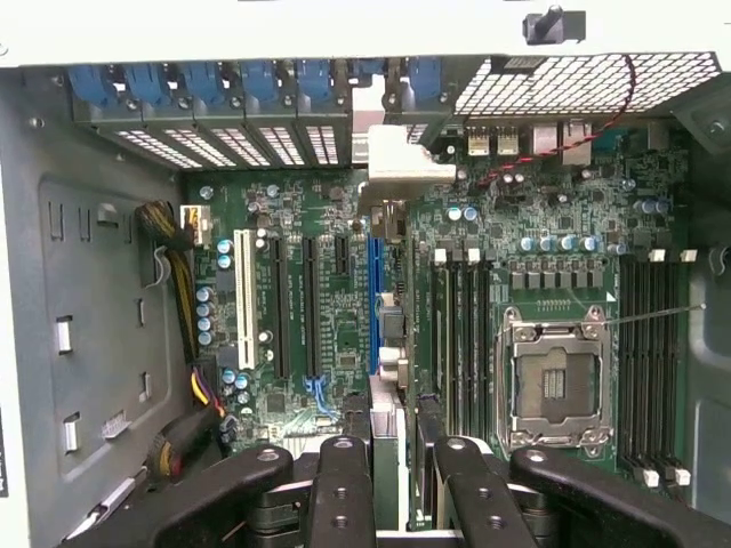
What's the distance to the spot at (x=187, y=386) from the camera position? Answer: Seen from the camera, the spot at (x=187, y=386) lies at a depth of 0.281 meters.
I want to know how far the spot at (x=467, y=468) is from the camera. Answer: The spot at (x=467, y=468) lies at roughly 0.099 meters from the camera.
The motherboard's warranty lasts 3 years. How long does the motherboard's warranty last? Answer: 3 years
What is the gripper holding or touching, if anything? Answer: It appears to be holding an upright green circuit card between its black fingers.
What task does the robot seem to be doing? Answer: It seems to be inserting or removing an expansion card in an open desktop computer.
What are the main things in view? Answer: Computer case, motherboard, CPU socket, memory slots, expansion slots, cables, circuit card, black gripper
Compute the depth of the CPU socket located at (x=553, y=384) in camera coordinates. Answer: Looking through the camera, the CPU socket located at (x=553, y=384) is about 0.288 meters away.
